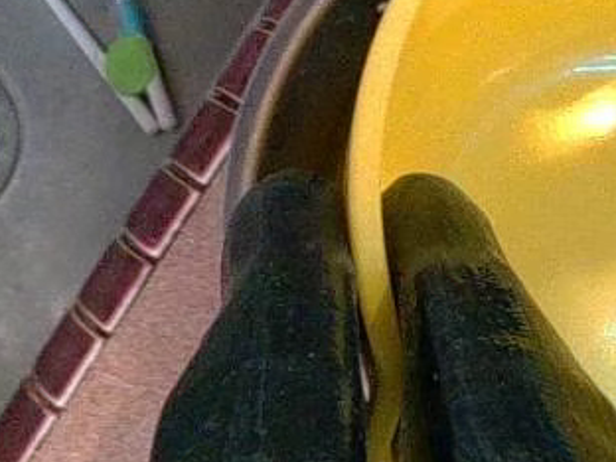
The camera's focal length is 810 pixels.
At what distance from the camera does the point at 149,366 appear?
7.0 inches
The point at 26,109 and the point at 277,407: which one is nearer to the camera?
The point at 277,407
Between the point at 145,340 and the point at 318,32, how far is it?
3.1 inches
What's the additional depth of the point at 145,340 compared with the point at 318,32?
1.4 inches
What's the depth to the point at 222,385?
2.6 inches
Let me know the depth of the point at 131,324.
7.0 inches
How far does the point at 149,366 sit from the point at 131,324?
0.4 inches
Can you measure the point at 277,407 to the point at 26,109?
13.3 inches
